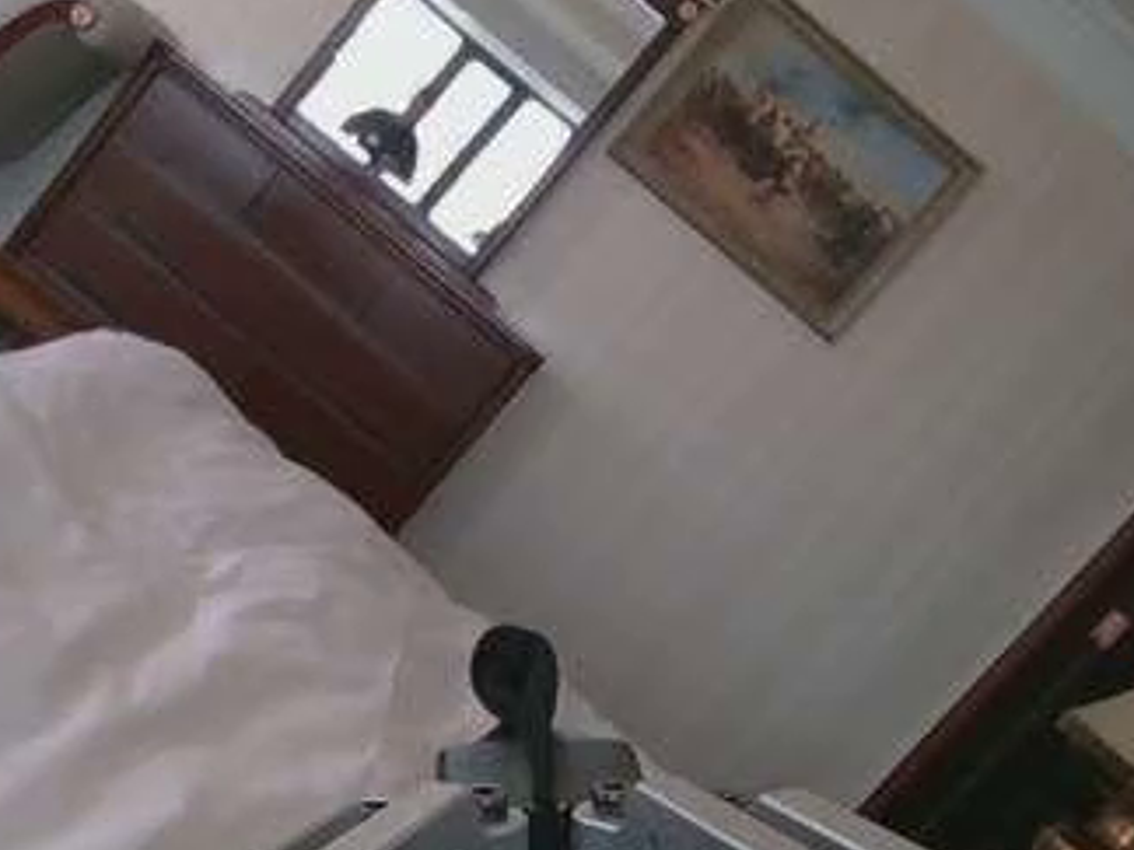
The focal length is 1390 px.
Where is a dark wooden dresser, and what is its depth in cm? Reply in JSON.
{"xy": [215, 236], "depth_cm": 317.9}
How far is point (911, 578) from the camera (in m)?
3.789
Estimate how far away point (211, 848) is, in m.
0.784
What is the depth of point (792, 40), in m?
3.567
